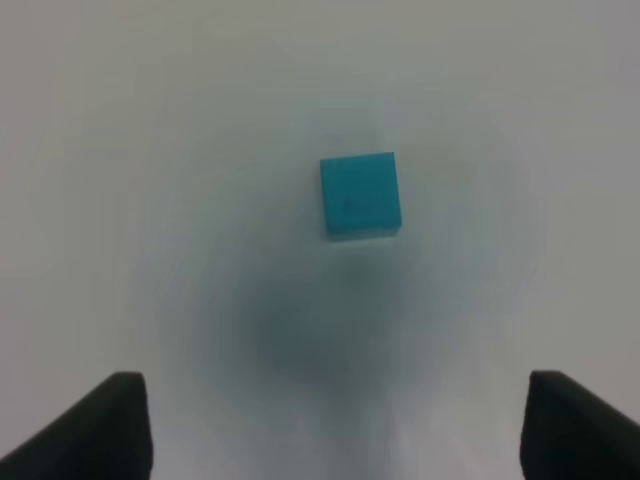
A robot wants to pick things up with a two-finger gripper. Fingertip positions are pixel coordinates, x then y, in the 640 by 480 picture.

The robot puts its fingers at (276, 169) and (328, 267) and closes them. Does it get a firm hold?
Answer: No

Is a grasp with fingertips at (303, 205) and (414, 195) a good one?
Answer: Yes

